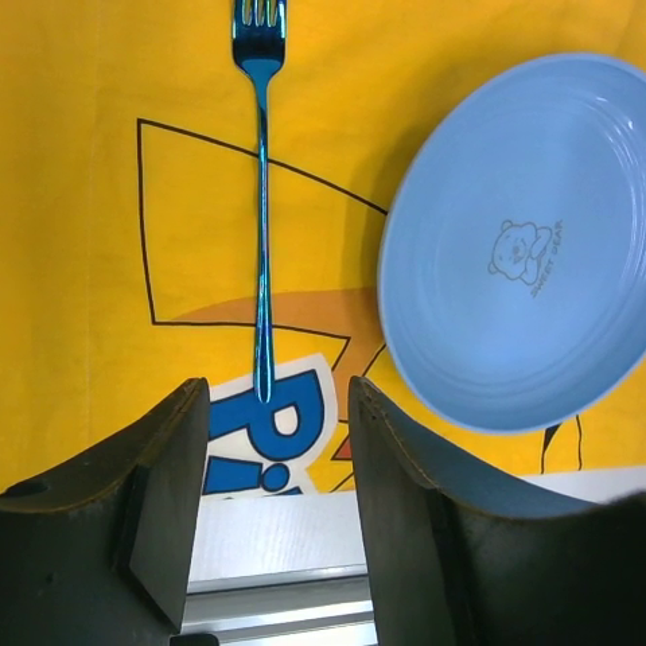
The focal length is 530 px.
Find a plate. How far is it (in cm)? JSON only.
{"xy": [537, 252], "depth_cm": 29.6}
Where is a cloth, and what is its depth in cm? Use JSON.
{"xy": [121, 135], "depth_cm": 22.2}
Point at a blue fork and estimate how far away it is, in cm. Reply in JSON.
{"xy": [259, 32], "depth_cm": 22.4}
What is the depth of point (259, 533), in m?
0.31
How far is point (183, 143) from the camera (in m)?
0.23
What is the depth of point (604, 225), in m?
0.30
